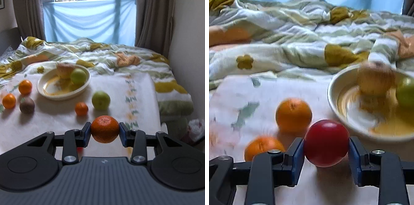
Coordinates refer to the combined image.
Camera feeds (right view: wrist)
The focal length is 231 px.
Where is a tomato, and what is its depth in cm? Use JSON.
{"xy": [326, 142], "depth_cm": 13.3}
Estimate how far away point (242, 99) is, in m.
0.422
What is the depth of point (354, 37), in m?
1.055
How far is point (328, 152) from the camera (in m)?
0.133
